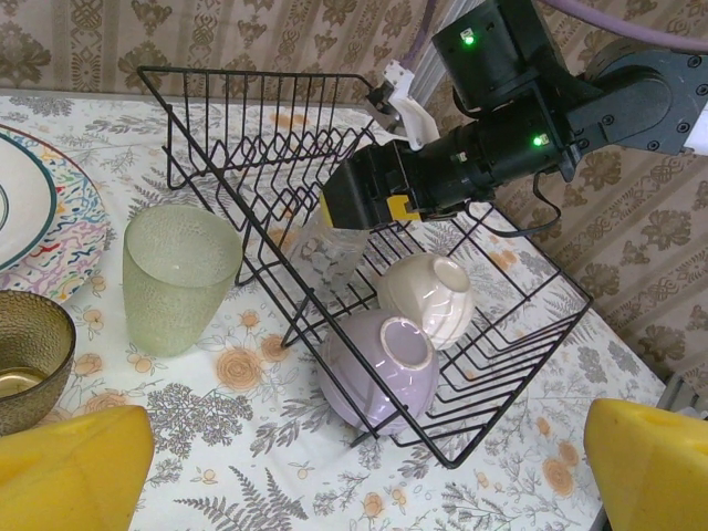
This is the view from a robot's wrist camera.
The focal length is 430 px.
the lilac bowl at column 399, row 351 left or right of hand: right
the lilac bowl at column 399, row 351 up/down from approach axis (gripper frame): down by 6 in
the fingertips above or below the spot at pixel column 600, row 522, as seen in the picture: above
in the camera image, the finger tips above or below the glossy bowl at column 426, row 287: below
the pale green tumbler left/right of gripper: left
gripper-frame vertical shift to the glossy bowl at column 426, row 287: down by 6 in
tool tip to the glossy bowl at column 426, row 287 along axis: 13 in
